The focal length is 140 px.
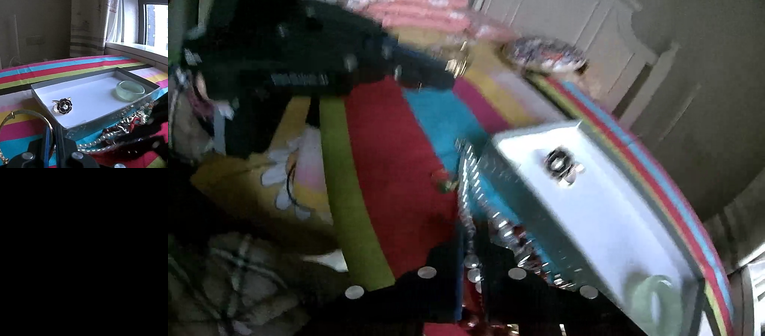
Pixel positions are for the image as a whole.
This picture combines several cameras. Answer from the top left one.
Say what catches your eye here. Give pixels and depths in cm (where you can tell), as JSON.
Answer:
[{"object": "green jade bangle", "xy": [130, 90]}, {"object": "thin gold bangle", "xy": [6, 125]}, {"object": "black flower brooch", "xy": [63, 105], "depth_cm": 24.6}, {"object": "white tray", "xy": [88, 91], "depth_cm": 34.2}]

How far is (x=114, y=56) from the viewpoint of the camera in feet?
2.597

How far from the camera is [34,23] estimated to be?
3.553 ft

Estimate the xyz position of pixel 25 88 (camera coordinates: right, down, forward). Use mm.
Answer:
(-160, 11, 352)

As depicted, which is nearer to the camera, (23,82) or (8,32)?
(23,82)

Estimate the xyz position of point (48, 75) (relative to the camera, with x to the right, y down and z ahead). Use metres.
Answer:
(-0.120, -0.030, 0.453)

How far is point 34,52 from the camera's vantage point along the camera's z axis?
1.172 metres

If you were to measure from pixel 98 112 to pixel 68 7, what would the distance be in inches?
49.26

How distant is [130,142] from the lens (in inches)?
6.24

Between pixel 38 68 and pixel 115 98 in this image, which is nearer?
pixel 115 98

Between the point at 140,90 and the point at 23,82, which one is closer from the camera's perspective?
the point at 140,90

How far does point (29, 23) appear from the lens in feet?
3.467

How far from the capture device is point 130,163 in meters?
0.160

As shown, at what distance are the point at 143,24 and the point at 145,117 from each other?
109.0 cm

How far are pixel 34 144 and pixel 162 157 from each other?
142 millimetres

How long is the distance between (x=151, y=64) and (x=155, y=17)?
0.701 metres

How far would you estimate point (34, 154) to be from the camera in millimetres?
75

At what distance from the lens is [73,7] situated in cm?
102.0
